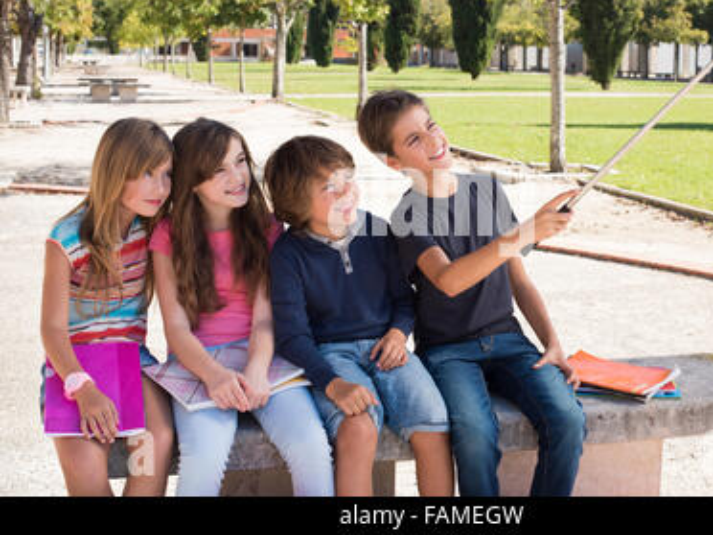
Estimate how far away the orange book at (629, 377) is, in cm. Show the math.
Opposite edges: (568, 364), (676, 385)
Actual size ~ 34.3 cm
Size in pixels = sqrt((676 - 568)**2 + (385 - 364)**2) = 110 px
Focal length ~ 990 px
Depth = focal length * actual size / size in pixels = 990 * 34.3 / 110 = 308.7 cm
